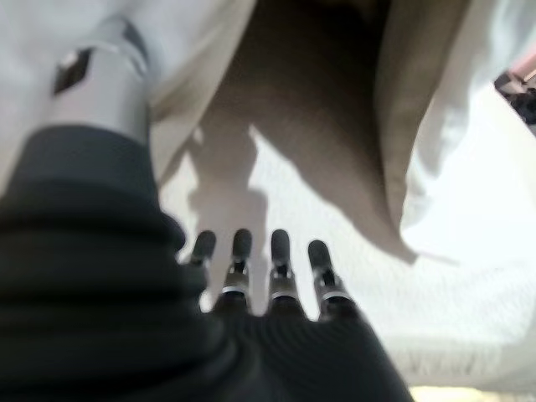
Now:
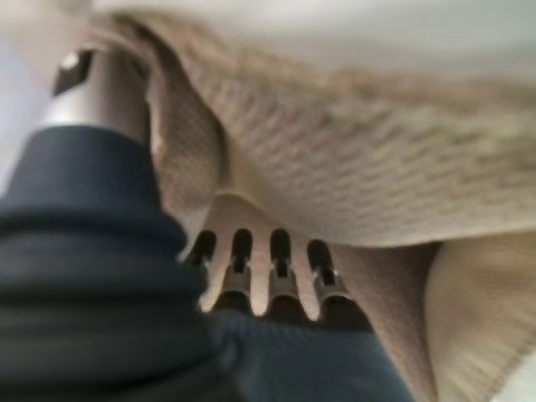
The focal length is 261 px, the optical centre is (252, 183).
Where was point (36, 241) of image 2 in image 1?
on the gripper
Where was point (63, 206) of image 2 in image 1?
on the gripper
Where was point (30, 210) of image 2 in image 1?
on the gripper
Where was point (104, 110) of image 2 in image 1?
moved
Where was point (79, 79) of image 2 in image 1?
on the gripper
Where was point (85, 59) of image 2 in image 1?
on the gripper
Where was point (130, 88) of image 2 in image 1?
on the gripper
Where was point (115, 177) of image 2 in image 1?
on the gripper
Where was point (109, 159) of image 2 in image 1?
on the gripper
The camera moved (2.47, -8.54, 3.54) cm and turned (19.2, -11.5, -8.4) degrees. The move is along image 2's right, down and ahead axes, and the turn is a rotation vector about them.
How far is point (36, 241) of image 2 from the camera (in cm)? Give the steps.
Same point in image 1: it moves with the camera, so can't triangulate
Depth by eye ≈ 4.9 cm
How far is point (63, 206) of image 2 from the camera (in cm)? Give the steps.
Same point in image 1: it moves with the camera, so can't triangulate
Depth by eye ≈ 4.9 cm
